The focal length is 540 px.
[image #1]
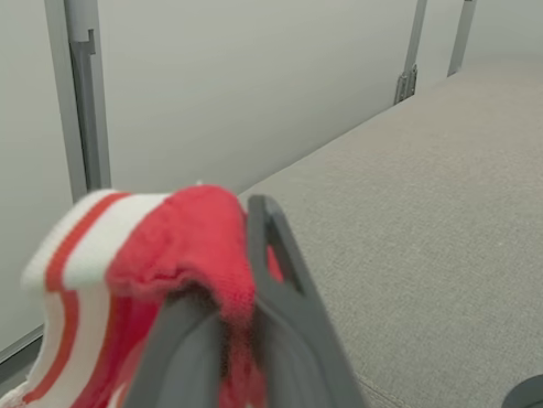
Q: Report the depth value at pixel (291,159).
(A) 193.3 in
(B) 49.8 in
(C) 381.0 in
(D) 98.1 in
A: B
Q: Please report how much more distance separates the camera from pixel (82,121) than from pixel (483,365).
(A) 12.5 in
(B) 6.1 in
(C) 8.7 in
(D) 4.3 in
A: A
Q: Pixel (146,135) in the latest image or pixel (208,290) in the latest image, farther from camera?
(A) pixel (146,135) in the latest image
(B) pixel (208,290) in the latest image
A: A
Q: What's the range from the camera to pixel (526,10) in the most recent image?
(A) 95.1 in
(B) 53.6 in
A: B
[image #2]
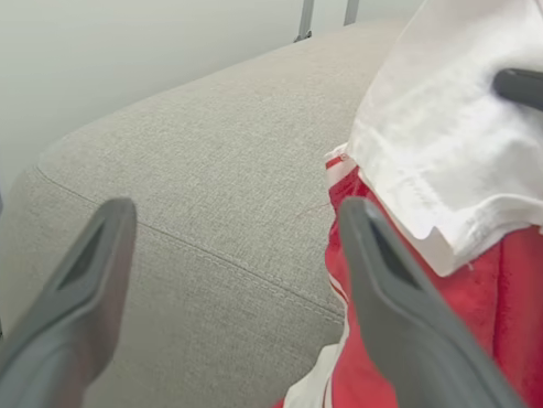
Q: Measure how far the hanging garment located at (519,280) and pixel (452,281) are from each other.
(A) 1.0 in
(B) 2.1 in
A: A
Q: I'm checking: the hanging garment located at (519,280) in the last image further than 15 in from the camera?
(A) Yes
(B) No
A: B
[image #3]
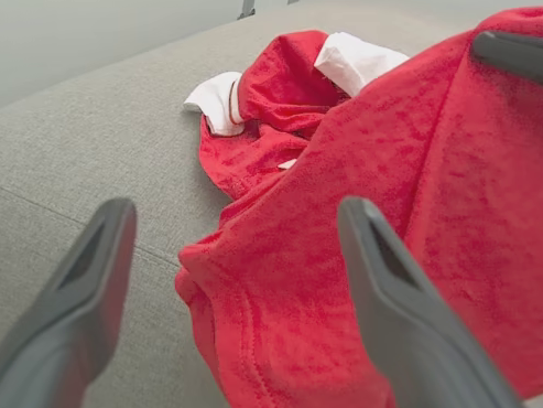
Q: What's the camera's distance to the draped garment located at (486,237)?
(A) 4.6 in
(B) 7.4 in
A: B
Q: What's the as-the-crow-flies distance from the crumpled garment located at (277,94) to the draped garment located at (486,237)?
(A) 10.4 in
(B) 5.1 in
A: A
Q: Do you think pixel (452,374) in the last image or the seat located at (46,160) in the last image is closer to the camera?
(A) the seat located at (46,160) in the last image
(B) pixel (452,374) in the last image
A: B
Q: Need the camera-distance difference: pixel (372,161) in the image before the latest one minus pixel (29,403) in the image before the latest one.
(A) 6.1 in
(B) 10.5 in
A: A
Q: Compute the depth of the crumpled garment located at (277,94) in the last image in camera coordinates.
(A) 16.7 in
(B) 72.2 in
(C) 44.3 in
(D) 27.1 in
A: A
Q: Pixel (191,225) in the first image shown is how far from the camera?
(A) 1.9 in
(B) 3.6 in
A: B
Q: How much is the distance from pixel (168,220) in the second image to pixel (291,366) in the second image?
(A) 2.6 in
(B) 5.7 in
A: B
